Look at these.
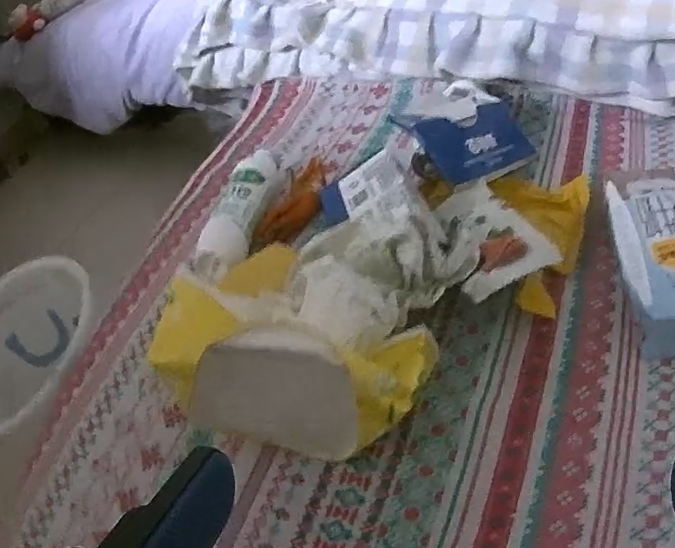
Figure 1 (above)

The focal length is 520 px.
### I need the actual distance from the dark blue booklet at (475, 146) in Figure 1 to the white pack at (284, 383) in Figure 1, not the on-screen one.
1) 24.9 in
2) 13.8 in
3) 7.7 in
3)

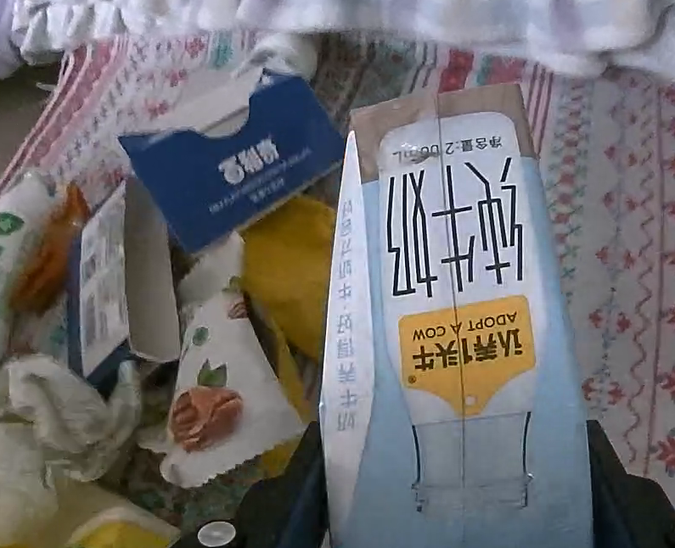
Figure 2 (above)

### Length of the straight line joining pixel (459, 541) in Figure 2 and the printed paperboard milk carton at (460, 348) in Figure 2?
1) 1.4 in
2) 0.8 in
1)

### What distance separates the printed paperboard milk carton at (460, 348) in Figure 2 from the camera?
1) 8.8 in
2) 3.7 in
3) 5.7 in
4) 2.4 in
2)

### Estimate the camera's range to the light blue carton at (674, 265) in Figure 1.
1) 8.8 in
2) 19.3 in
1)

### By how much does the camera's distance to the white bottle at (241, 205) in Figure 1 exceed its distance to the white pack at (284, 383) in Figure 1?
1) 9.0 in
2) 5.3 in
2)

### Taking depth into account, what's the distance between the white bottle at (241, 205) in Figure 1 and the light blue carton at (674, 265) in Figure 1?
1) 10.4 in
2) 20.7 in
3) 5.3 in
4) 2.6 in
1)

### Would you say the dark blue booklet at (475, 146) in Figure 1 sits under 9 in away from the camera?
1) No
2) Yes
1)

